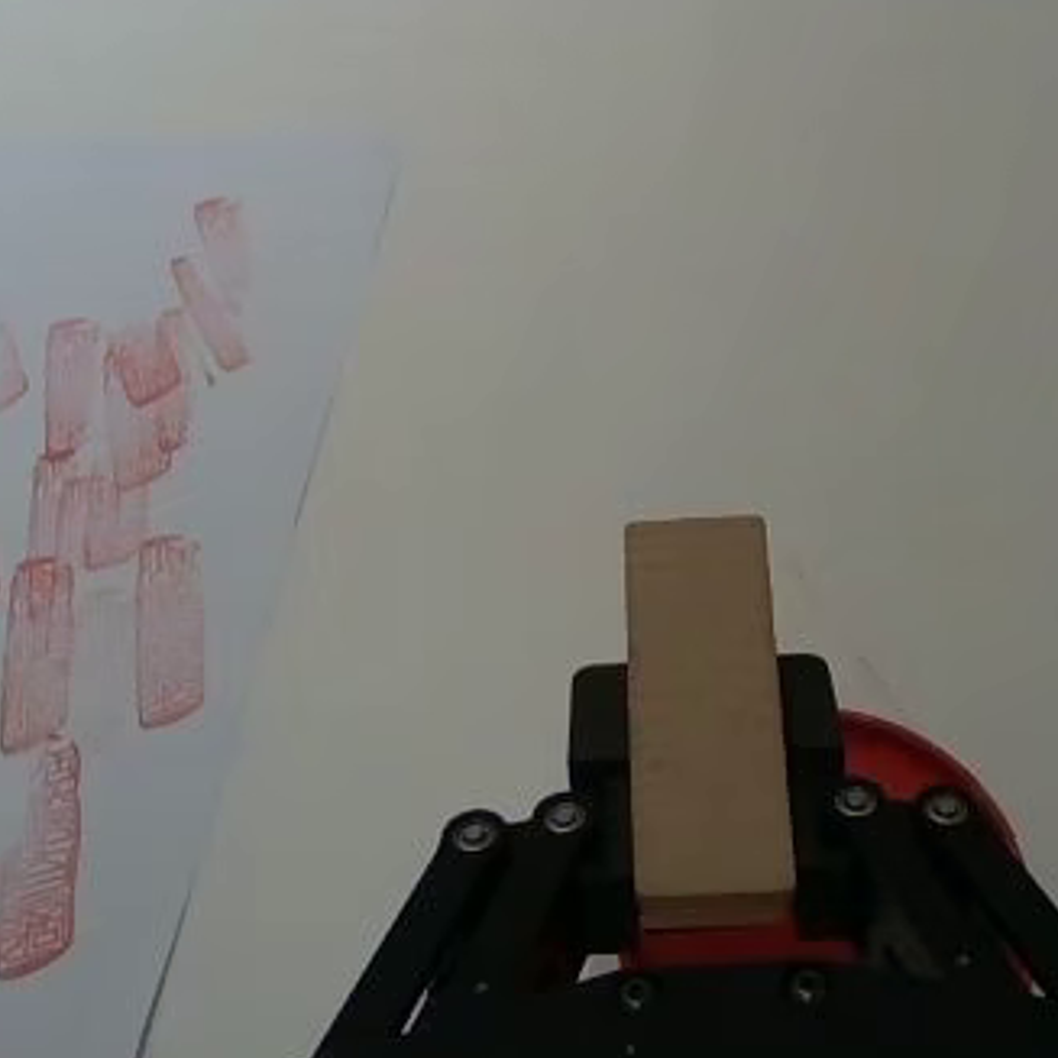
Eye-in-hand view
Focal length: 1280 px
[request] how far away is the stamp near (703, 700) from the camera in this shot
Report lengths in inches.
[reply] Estimated at 6.0 inches.
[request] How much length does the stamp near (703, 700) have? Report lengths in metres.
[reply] Estimated 0.048 metres.
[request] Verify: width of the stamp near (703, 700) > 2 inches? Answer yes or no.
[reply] No.
